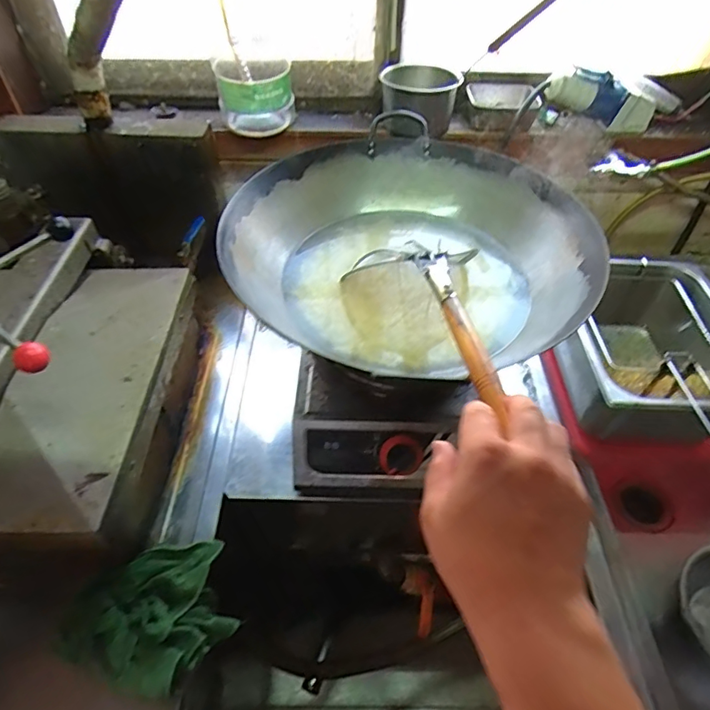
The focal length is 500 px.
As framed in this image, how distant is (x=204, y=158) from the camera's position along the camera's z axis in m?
1.01

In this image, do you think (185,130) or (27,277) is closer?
(27,277)

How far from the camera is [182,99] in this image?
1.03m

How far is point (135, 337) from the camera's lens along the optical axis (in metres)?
0.73

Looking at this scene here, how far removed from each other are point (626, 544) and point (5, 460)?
39.61 inches

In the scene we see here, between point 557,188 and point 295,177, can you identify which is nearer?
point 557,188

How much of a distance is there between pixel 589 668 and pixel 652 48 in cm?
123.4

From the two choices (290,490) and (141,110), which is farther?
(141,110)

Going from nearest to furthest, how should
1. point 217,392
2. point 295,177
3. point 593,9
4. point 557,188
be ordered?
point 557,188 → point 295,177 → point 217,392 → point 593,9

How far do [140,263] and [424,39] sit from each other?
73.6 centimetres

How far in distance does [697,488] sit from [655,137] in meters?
0.78

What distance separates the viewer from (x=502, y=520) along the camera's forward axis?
25.5 centimetres

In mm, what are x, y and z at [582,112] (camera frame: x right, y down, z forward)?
(468, -501, 1025)

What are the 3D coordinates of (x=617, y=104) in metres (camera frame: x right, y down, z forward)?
(0.534, -0.508, 1.010)

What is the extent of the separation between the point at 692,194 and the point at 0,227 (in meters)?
1.42

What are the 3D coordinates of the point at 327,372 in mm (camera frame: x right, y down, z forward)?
(-42, 27, 745)

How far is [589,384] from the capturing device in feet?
2.57

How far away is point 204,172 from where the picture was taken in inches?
41.57

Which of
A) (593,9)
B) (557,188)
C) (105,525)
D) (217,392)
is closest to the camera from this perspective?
(105,525)

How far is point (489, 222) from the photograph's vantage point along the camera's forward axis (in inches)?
30.68

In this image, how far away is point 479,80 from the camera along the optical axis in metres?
1.01

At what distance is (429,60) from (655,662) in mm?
1128

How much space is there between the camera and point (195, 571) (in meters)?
0.66
